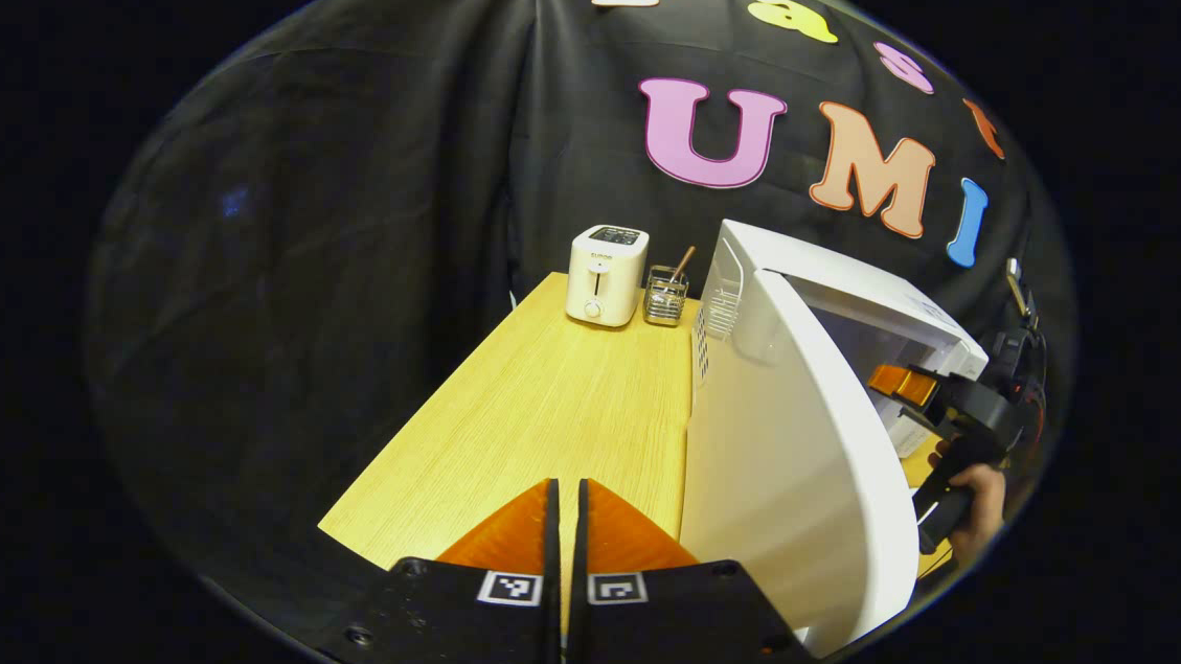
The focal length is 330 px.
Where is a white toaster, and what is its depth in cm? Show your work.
Location: (609, 248)
Opposite edges: (569, 268), (640, 281)
Apparent size = sqrt((640 - 569)**2 + (281 - 268)**2) = 72 px
Physical size ~ 12.3 cm
Depth = focal length * physical size / apparent size = 330 * 12.3 / 72 = 56.4 cm
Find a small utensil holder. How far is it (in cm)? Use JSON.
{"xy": [664, 293], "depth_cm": 60.9}
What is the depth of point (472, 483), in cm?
30.0
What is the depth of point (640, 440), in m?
0.38
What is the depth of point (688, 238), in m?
0.72
